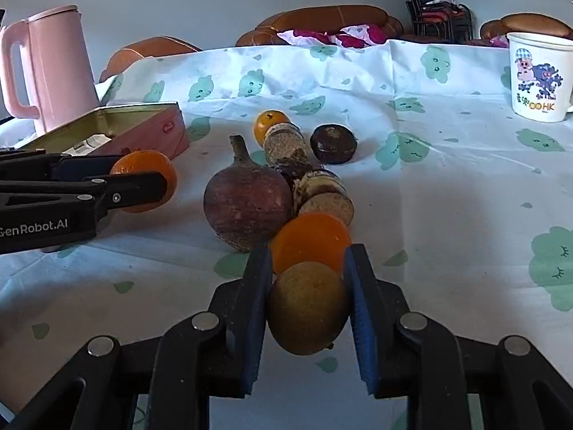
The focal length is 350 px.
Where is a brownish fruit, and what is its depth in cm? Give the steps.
Location: (248, 203)
Edge pixels: (211, 228), (269, 168)
Size in the image = √((269 − 211)² + (228 − 168)²) = 83 px
Physical size ≈ 4.6 cm
Distance = focal length × physical size ÷ size in the image = 350 × 4.6 ÷ 83 = 19.4 cm
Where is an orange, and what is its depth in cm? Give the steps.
Location: (270, 118)
Edge pixels: (254, 136), (281, 112)
Size in the image = √((281 − 254)² + (136 − 112)²) = 36 px
Physical size ≈ 3.3 cm
Distance = focal length × physical size ÷ size in the image = 350 × 3.3 ÷ 36 = 32.1 cm
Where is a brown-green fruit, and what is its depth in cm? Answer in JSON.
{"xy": [308, 305], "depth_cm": 9.2}
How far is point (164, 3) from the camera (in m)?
2.37
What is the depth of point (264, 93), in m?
0.52
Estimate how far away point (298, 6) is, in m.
3.20
